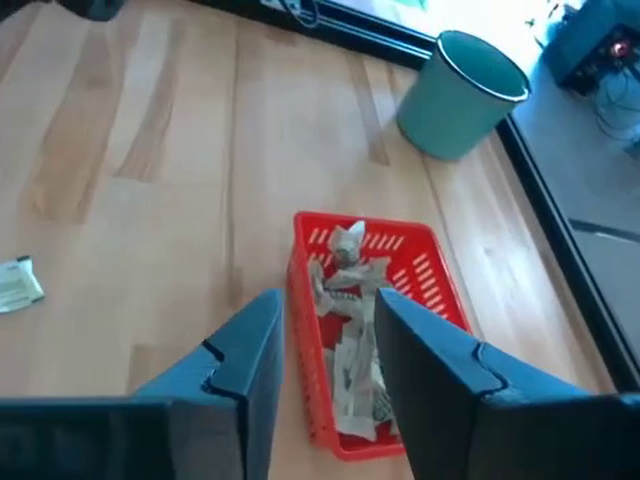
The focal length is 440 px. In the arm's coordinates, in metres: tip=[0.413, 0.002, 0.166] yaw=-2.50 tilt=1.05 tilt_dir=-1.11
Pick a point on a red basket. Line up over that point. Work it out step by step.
Red basket: at (402, 240)
Going straight down, the gripper lands at: (224, 457)
Offset right in the picture ≈ 0.112 m
Offset up in the picture ≈ 0.148 m
Picture right, in the arm's axes = (cos(yaw), sin(yaw)) = (cos(-2.50), sin(-2.50)) = (-0.801, -0.598)
Picture up, in the arm's axes = (-sin(yaw), cos(yaw)) = (0.598, -0.801)
Move = offset right × picture right + offset up × picture up = 0.112 × (-0.801, -0.598) + 0.148 × (0.598, -0.801) = (-0.001, -0.186) m
Goal = tip + move = (0.413, 0.002) + (-0.001, -0.186) = (0.412, -0.184) m
Distance to move = √((-0.001)² + (-0.186)²) = 0.186 m
Lined up already (within 0.02 m)? 0.186 ≥ 0.02, so no
